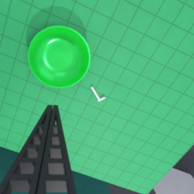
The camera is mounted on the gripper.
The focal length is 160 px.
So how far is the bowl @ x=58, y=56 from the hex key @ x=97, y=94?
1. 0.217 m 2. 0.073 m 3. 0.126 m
3
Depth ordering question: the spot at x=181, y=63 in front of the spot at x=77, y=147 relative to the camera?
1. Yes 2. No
1
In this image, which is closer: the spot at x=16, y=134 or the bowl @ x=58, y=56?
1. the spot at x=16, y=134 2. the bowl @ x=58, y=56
2
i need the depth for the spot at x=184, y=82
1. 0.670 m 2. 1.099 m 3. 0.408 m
3
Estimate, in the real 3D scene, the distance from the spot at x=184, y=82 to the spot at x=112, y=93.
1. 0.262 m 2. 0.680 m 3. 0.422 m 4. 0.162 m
4
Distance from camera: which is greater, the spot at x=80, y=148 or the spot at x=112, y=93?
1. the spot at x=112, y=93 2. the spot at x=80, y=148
2
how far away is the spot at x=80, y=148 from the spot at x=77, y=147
0.009 m
